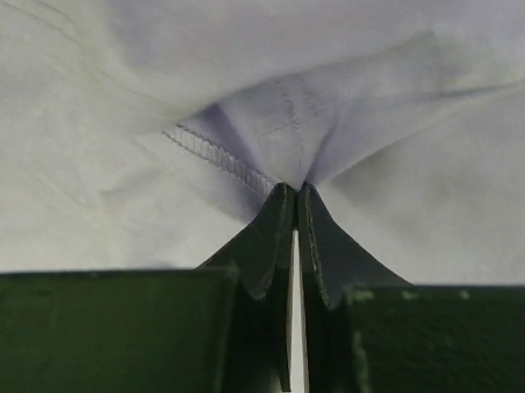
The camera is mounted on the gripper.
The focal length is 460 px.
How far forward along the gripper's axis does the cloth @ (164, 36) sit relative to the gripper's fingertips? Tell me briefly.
1.8 inches from the fingertips.

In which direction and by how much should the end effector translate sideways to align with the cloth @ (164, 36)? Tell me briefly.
1.8 inches left, more or less.

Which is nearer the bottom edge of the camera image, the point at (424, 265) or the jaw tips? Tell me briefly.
The point at (424, 265) is nearer the bottom of the camera image than the jaw tips.

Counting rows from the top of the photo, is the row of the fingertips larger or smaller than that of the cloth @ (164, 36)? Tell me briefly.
The row number is larger for the fingertips.

